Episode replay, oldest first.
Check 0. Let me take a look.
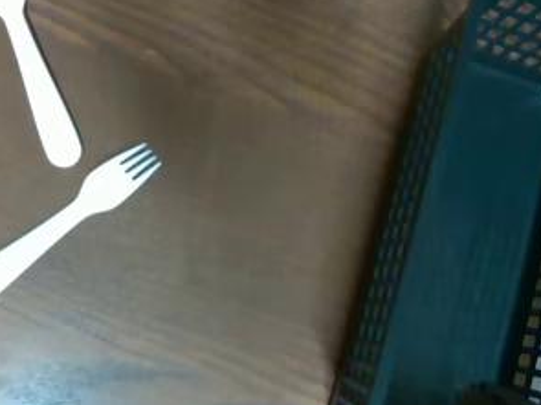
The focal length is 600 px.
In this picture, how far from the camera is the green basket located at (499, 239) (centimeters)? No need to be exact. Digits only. 43
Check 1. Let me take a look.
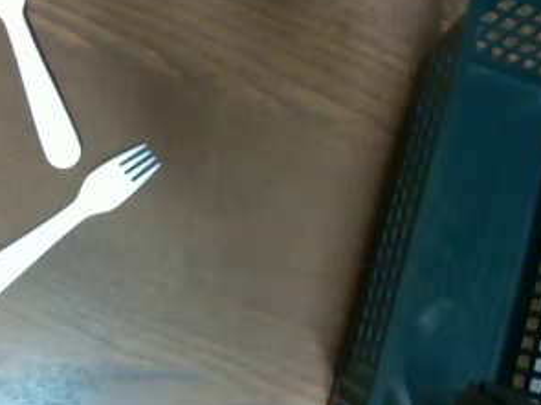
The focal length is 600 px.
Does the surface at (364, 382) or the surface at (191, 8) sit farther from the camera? surface at (191, 8)
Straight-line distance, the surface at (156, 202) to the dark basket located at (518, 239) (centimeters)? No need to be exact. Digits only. 25
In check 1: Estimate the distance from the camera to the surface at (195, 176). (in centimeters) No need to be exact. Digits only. 38
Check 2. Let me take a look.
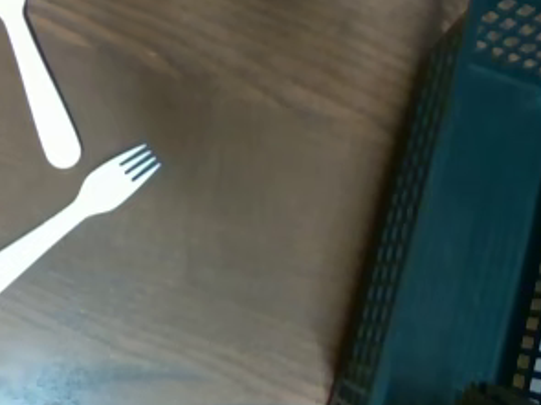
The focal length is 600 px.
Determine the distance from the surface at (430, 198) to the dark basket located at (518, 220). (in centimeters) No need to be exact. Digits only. 12
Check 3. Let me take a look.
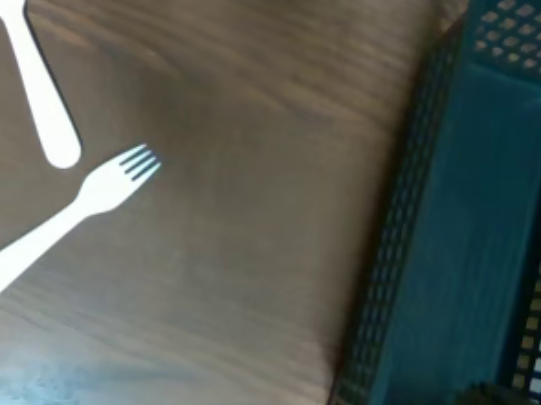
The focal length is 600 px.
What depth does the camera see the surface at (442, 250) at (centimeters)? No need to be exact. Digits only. 42
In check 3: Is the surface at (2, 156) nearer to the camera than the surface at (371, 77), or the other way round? surface at (2, 156)
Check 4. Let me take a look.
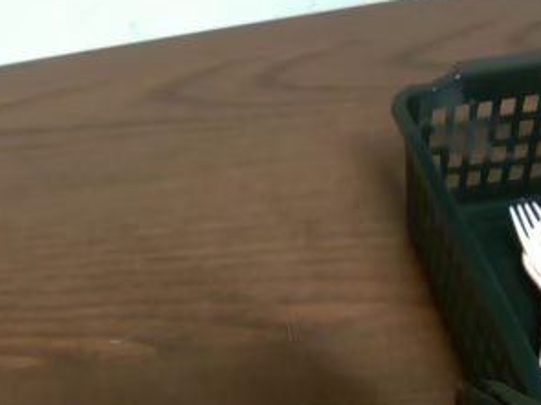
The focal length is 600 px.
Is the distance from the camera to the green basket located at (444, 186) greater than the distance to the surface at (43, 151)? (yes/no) no
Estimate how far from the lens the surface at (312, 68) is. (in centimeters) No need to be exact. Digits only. 51
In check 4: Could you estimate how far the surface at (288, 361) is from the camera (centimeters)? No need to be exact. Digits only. 31
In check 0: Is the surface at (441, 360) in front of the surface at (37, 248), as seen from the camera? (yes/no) no
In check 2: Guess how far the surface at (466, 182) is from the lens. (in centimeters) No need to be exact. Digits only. 43
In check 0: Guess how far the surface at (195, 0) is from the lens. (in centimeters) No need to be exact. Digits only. 40
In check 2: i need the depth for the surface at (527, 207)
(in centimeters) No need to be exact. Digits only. 44
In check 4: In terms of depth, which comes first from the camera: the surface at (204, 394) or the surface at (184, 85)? surface at (204, 394)
